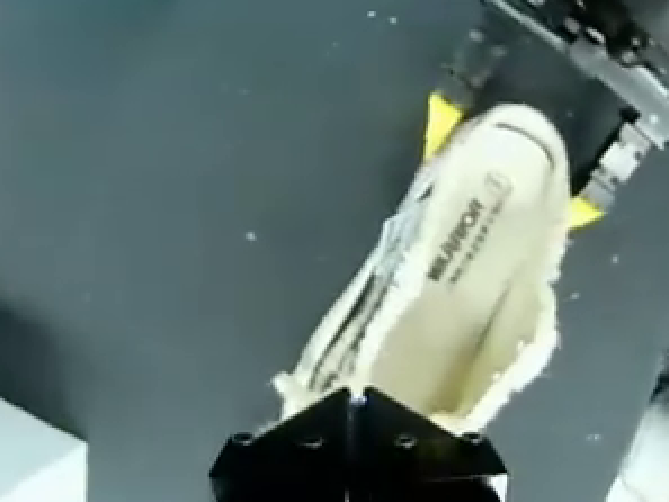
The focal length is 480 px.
| depth at the point at (516,269) (inches) | 10 |
| depth at the point at (424,122) (inches) | 11 |
| depth at the point at (332,97) (inches) | 11 |
| depth at the point at (636,293) (inches) | 11 |
| depth at the point at (70,183) (inches) | 12 |
| depth at the point at (334,235) (inches) | 11 |
| camera range to the point at (143,28) (inches) | 12 |
| Euclidean the point at (332,97)–the point at (143,28) (inches) | 6 |
